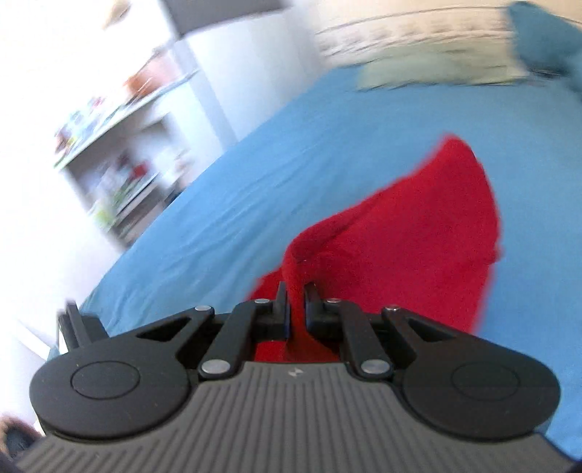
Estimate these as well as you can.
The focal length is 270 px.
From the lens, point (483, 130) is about 454mm away.
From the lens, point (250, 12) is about 1009mm away.
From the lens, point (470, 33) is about 741mm away.
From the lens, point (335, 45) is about 1212mm away.
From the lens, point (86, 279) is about 971mm away.
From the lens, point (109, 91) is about 822mm away.
